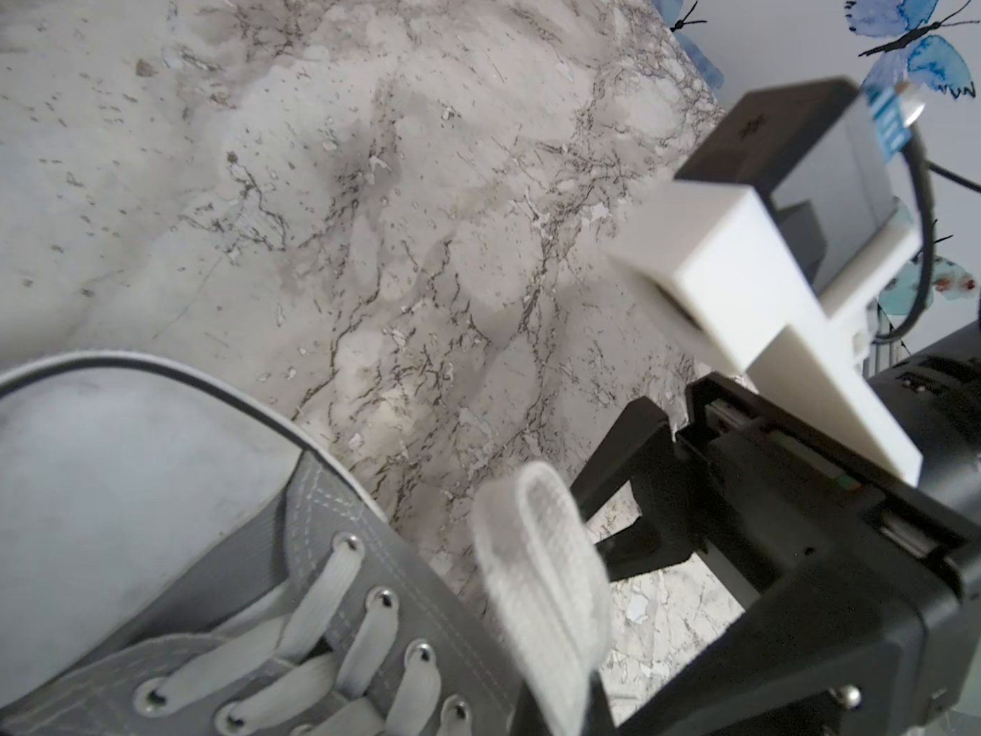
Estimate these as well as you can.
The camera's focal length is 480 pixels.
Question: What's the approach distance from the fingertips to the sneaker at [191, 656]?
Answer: 6 mm.

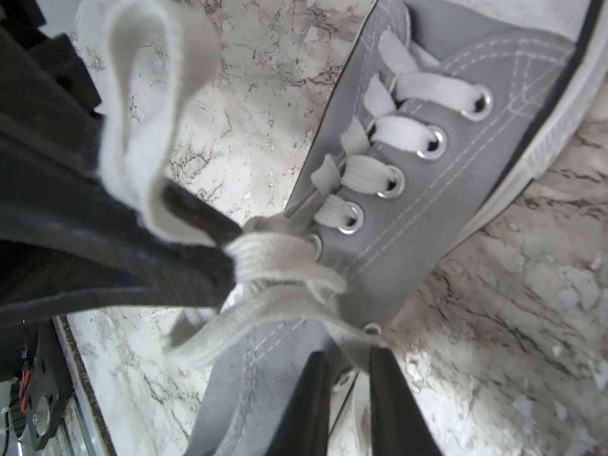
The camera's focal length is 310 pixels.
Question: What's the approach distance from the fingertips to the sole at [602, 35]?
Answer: 34 mm.

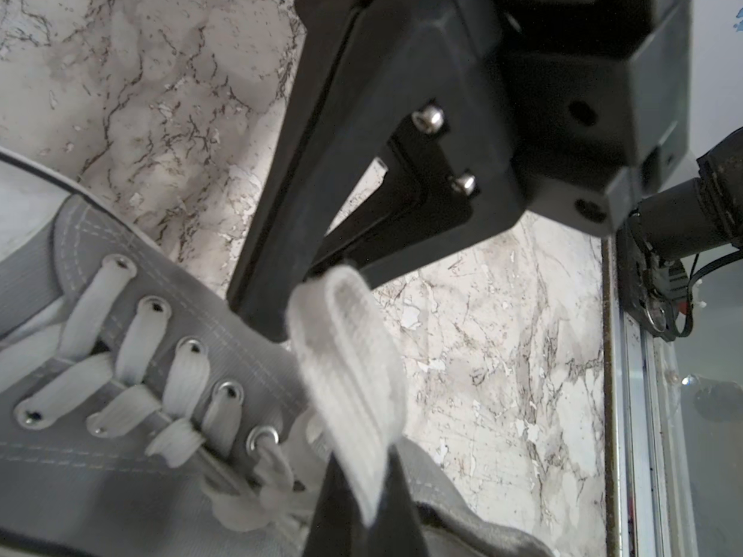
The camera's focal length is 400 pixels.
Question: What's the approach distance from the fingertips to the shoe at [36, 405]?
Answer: 12 mm.

